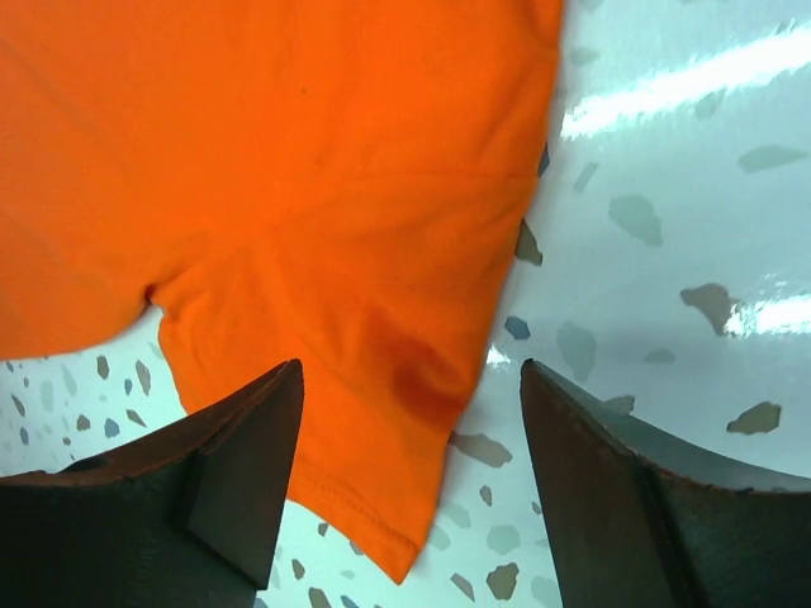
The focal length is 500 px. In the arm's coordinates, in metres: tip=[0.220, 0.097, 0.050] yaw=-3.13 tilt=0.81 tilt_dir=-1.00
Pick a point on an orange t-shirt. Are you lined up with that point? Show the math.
Orange t-shirt: at (302, 176)
Going straight down, the gripper lands at: (462, 341)
Offset right in the picture ≈ -0.068 m
Offset up in the picture ≈ 0.060 m
Picture right, in the arm's axes = (cos(yaw), sin(yaw)) = (cos(-3.13), sin(-3.13)) = (-1.000, -0.012)
Picture up, in the arm's axes = (-sin(yaw), cos(yaw)) = (0.012, -1.000)
Move = offset right × picture right + offset up × picture up = -0.068 × (-1.000, -0.012) + 0.060 × (0.012, -1.000) = (0.069, -0.059) m
Target = tip + move = (0.220, 0.097) + (0.069, -0.059) = (0.289, 0.038) m
Length of the move = √(0.069² + (-0.059)²) = 0.091 m
Lined up (within 0.02 m)? 0.091 ≥ 0.02, so no
